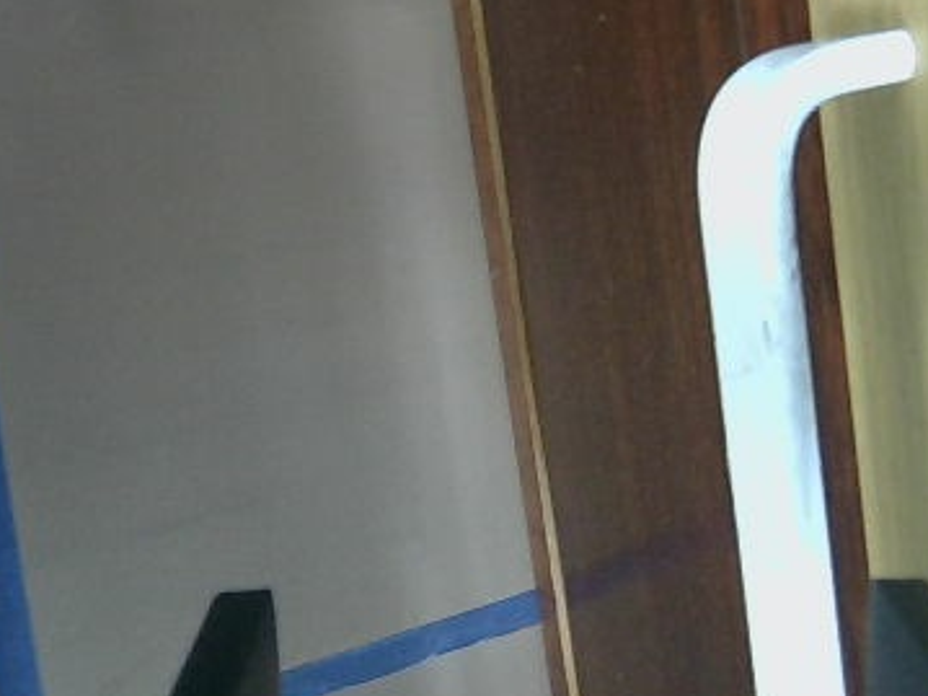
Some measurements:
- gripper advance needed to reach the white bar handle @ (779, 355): 1 cm
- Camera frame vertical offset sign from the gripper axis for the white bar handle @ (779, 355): up
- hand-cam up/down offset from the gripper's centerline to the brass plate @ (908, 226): 5 cm up
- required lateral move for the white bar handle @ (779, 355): right
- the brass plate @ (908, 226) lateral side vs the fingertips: right
